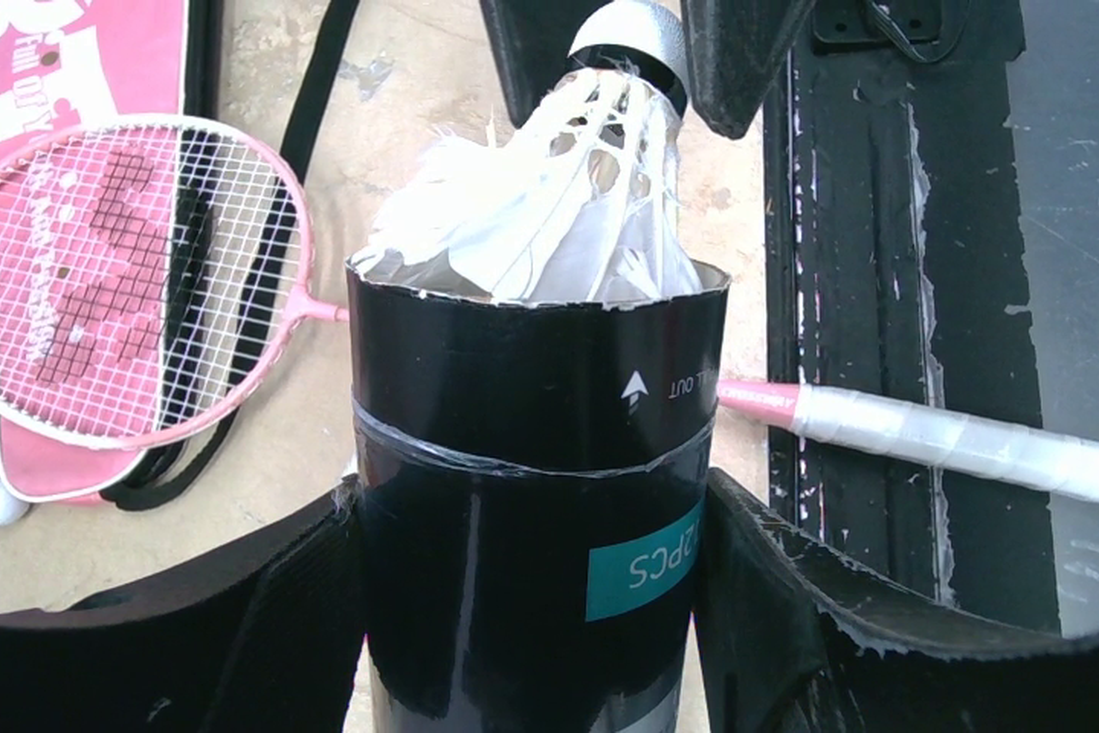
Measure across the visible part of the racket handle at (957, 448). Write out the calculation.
Physical size ≈ 2.5 cm
Endpoints: (953, 470), (964, 415)
Size in pixels = √((964 − 953)² + (470 − 415)²) = 56 px
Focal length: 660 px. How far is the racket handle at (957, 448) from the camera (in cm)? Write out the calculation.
Depth = focal length × physical size ÷ size in pixels = 660 × 2.5 ÷ 56 = 29.5 cm
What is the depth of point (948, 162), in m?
0.346
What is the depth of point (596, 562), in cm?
10.0
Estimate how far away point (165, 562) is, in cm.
35.5
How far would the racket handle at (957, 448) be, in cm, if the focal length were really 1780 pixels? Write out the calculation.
Depth = focal length × physical size ÷ size in pixels = 1780 × 2.5 ÷ 56 = 79.5 cm
